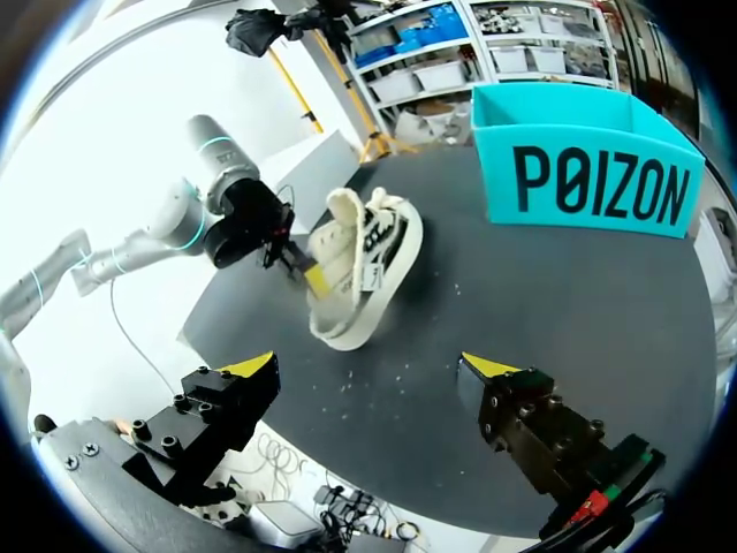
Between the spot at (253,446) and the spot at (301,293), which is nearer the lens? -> the spot at (301,293)
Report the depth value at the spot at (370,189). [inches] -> approximately 22.0 inches
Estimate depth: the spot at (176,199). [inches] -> approximately 9.7 inches
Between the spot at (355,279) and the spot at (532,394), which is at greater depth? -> the spot at (355,279)
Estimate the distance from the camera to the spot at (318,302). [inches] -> approximately 11.4 inches
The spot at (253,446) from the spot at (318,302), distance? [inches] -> approximately 52.8 inches
